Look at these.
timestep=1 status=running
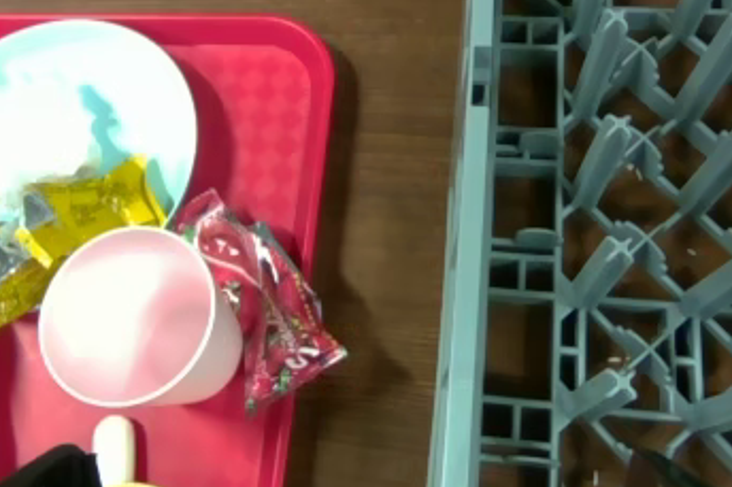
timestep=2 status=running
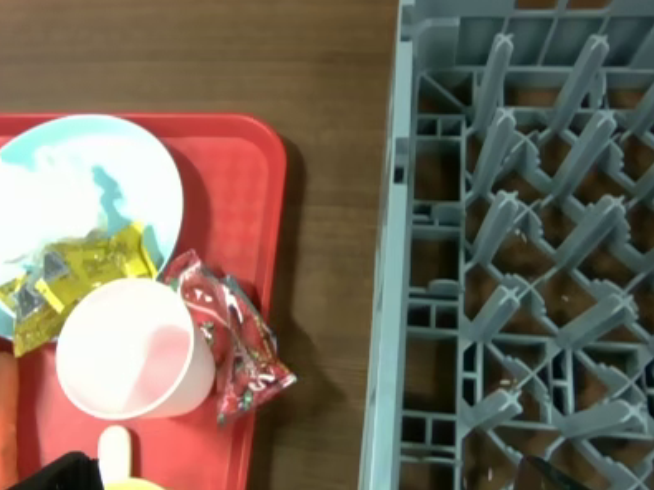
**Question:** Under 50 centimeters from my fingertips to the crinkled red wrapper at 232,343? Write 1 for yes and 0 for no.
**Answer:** 1

